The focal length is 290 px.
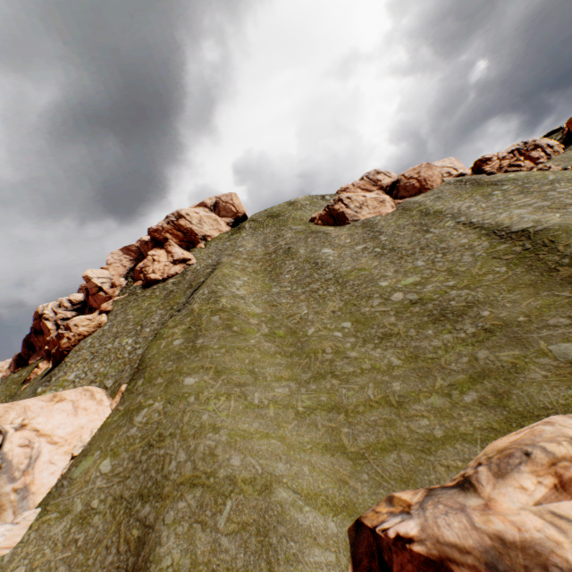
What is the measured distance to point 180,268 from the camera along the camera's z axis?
6341cm

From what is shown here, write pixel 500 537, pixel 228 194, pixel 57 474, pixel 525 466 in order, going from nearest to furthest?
pixel 500 537, pixel 525 466, pixel 57 474, pixel 228 194

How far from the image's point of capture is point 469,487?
34.6 ft

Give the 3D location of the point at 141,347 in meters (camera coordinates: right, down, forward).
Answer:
(-21.45, 9.10, 42.50)

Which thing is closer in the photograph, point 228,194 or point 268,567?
point 268,567

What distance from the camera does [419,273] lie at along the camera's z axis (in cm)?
2952

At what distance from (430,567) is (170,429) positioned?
1546cm

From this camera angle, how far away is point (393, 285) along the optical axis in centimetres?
2953

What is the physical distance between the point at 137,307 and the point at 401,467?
54806 millimetres

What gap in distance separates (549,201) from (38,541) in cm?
4863

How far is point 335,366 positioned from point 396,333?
573cm

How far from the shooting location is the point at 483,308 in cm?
2108

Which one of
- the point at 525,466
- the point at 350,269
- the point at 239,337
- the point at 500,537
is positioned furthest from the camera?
the point at 350,269

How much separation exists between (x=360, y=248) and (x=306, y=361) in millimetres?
23193

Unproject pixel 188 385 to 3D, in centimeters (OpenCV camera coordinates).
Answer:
(-762, 776, 2228)

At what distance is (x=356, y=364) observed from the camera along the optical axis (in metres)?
22.0

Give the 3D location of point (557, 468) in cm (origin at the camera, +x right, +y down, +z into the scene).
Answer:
(917, 618, 967)

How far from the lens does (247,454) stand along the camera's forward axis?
50.0 feet

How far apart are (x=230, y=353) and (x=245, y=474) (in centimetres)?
1231

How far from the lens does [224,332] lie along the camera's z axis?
29250 millimetres

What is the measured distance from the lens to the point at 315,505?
1281 cm

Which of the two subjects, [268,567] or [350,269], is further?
[350,269]
